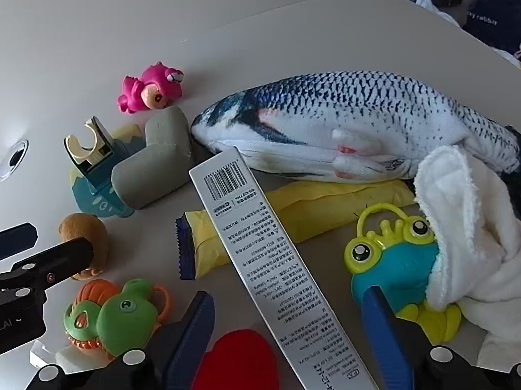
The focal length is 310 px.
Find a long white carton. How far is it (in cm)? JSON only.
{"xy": [297, 314], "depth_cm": 12.5}
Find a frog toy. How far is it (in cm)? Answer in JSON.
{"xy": [107, 316], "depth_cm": 14.0}
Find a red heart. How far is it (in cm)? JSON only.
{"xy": [236, 385], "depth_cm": 12.7}
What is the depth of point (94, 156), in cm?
20.4
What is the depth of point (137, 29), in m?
0.290
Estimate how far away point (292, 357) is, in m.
0.120
